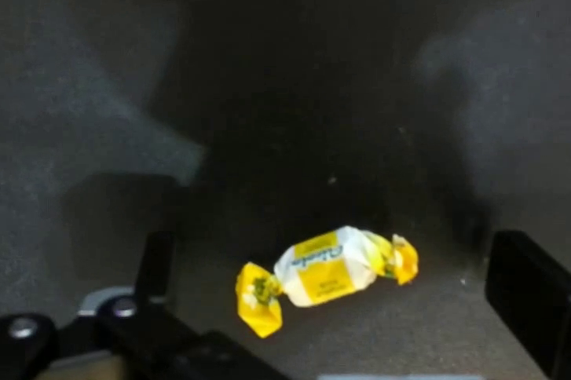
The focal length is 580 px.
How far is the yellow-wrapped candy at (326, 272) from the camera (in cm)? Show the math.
Real span ≈ 5.1 cm
Edges: (237, 307), (408, 241)
Apparent span = √((408 - 237)² + (307 - 241)²) = 183 px
Depth = focal length × real span / apparent span = 580 × 5.1 / 183 = 16.2 cm
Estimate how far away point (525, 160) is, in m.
0.159
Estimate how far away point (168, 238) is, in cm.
15.0
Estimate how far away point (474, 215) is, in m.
0.164
